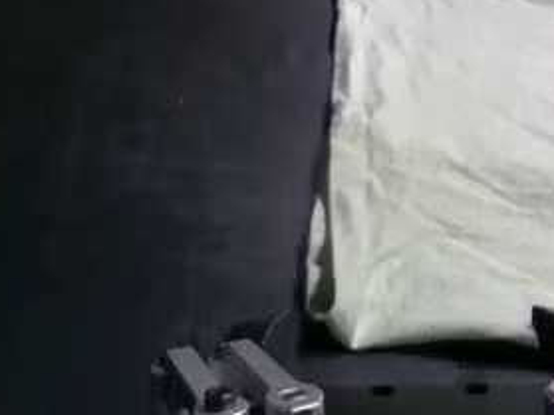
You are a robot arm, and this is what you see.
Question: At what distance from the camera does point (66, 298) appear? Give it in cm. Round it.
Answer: 24 cm.

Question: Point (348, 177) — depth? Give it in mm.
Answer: 296 mm.

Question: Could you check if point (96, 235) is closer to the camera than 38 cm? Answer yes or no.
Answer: Yes.

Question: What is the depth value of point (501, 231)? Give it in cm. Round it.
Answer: 28 cm.

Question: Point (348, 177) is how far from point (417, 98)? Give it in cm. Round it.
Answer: 10 cm.

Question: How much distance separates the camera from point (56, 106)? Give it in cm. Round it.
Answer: 32 cm.

